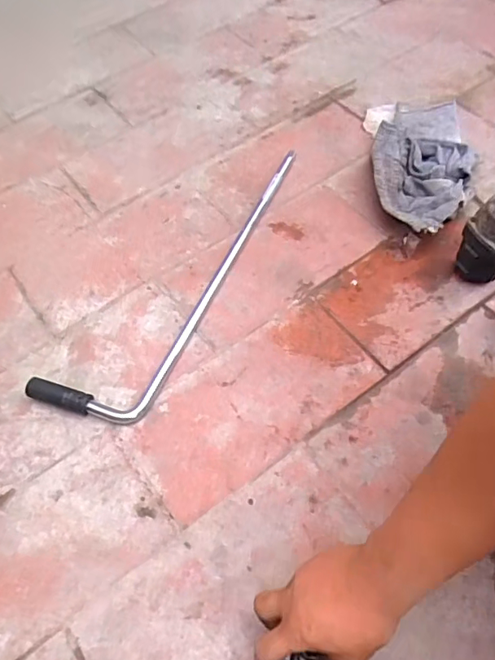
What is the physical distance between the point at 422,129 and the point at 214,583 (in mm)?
717

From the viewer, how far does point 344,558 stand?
425 mm

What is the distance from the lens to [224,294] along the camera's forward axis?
692mm

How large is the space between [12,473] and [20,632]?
0.161 meters

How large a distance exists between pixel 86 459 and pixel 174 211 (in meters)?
0.380

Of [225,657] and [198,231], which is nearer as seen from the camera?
[225,657]

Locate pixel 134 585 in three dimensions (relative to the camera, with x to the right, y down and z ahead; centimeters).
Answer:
(-11.3, 25.6, 51.5)

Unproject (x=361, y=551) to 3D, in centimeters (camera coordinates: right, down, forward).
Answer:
(9.3, 18.1, 42.2)

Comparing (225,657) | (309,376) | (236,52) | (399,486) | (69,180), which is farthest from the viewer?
(236,52)

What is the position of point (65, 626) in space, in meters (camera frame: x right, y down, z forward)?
(-0.177, 0.288, 0.499)

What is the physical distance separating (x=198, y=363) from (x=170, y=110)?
0.494 metres

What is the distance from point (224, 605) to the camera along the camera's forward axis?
0.505m

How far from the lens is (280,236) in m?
0.739

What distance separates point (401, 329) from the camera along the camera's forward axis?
0.654m

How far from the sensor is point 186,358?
25.34 inches

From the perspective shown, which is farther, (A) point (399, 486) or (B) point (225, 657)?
(A) point (399, 486)

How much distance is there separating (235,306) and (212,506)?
25.5cm

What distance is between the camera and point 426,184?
748mm

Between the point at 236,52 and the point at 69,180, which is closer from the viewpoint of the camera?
the point at 69,180

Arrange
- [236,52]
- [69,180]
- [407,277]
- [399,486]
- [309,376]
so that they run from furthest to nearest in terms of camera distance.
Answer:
[236,52], [69,180], [407,277], [309,376], [399,486]

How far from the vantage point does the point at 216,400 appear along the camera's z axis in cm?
61.4

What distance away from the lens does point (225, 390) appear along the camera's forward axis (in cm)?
62.0

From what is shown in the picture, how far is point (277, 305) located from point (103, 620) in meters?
0.403
